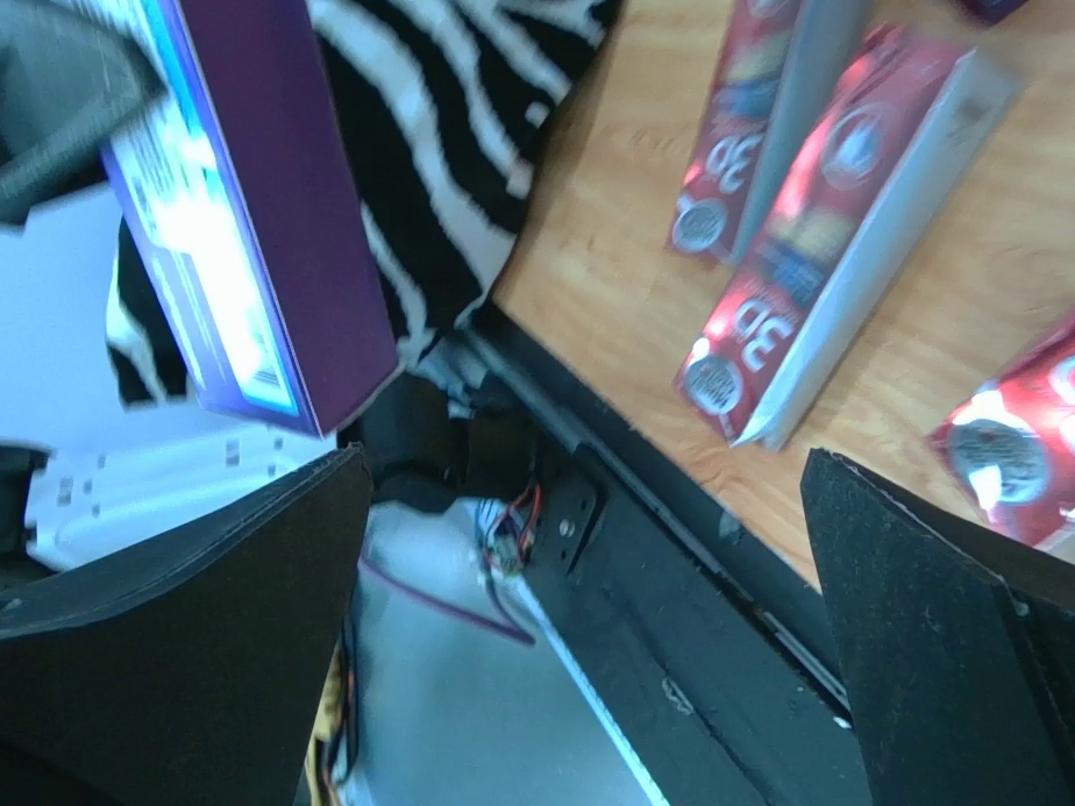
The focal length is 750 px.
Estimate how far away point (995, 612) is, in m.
0.08
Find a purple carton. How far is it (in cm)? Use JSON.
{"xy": [229, 176], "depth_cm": 16.4}
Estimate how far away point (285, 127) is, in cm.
17.2
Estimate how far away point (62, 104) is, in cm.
16.0
